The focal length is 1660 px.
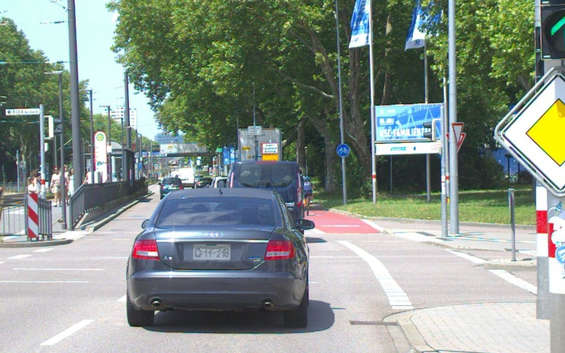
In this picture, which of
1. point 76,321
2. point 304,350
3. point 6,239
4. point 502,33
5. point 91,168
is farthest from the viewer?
point 91,168

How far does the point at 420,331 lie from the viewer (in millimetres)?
16754

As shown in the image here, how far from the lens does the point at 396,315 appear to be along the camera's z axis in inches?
739

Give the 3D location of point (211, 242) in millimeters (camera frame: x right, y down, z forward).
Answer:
(-671, 622, 15655)

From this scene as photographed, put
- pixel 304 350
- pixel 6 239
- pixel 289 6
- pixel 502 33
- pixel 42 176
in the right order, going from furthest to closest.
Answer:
pixel 289 6, pixel 502 33, pixel 42 176, pixel 6 239, pixel 304 350

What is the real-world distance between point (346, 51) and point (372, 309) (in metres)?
59.2

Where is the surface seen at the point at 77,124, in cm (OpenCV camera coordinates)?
(-605, -151, 4890)

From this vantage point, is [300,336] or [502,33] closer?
[300,336]

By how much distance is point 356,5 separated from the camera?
7892 cm

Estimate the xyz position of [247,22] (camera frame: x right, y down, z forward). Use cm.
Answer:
(-157, -694, 7517)

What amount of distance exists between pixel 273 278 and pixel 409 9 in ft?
208

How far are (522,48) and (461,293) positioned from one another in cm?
3301

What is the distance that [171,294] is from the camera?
1564 cm

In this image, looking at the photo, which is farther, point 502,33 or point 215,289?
point 502,33

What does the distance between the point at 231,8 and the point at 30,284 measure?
51.8m

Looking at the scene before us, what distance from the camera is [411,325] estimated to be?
17654 millimetres

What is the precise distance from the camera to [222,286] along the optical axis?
51.2 feet

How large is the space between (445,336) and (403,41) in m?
63.8

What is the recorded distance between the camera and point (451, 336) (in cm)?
1638

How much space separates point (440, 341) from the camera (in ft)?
51.9

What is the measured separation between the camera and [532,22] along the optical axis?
53.9m

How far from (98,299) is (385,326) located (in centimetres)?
471

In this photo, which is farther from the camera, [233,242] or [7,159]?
[7,159]
